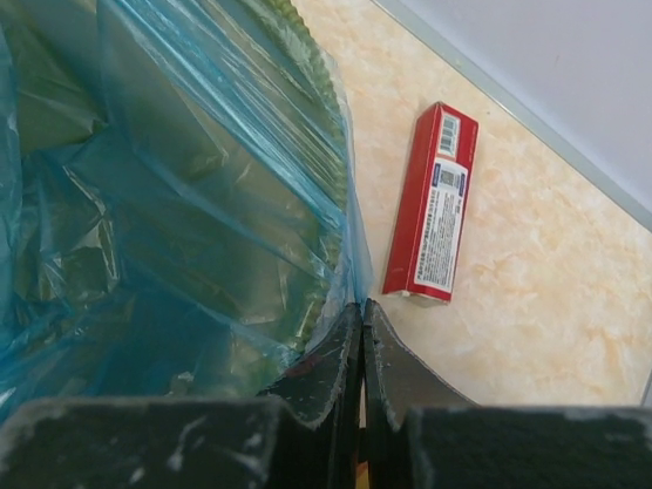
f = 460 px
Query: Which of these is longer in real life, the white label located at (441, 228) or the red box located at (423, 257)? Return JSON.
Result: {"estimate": "red box"}
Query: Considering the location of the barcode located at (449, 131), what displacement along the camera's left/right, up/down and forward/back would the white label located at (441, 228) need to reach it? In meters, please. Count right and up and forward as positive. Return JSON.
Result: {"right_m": 0.012, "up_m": 0.091, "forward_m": 0.028}
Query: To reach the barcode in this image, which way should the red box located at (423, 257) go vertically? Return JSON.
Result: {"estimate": "up"}
